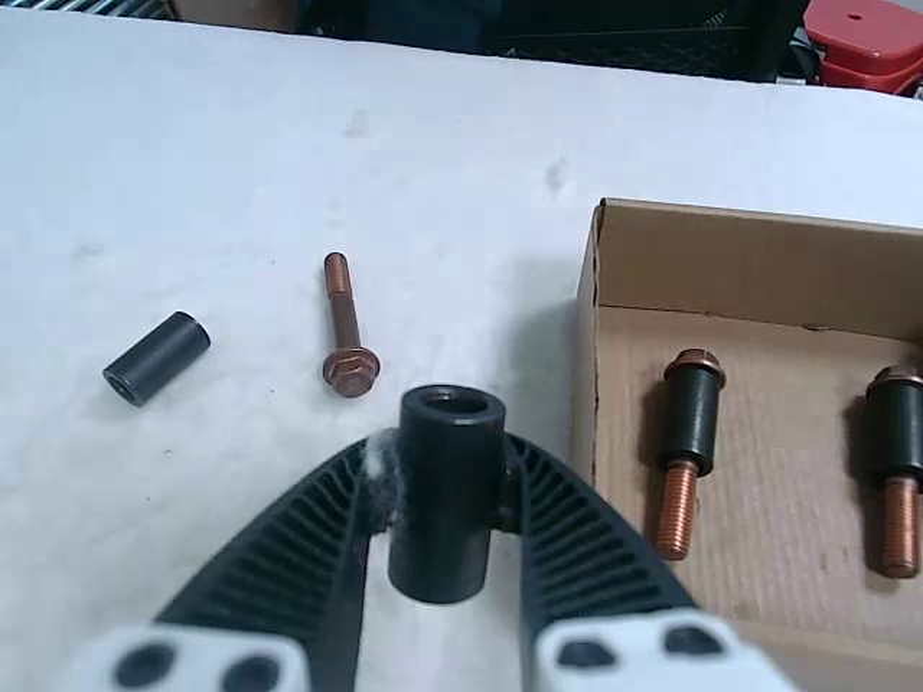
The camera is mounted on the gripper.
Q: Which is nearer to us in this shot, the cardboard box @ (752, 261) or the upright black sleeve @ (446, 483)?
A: The upright black sleeve.
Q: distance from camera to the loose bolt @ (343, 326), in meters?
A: 0.254 meters.
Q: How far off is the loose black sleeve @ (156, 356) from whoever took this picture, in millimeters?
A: 235 millimeters.
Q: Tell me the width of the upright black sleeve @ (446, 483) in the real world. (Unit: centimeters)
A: 2.0 centimeters.
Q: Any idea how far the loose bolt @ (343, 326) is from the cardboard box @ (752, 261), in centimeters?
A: 15.5 centimeters.
